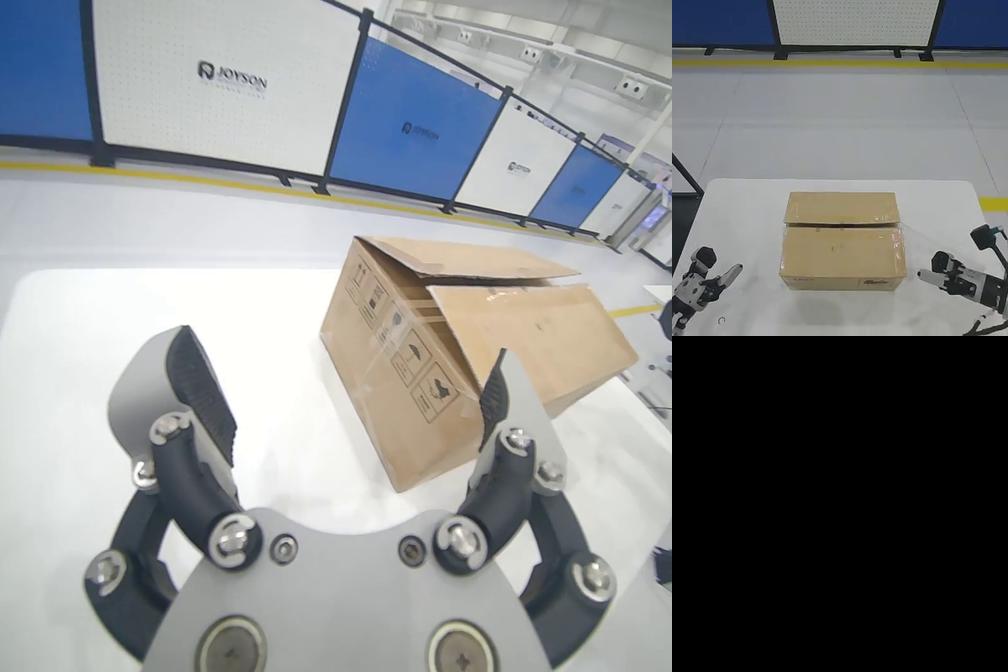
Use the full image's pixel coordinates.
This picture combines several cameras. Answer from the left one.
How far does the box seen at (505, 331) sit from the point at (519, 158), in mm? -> 3416
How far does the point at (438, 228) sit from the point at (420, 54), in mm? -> 1236
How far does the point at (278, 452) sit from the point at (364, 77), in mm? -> 2478
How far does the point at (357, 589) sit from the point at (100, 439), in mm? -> 312
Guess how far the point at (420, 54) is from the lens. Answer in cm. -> 202.2
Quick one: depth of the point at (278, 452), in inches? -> 12.3
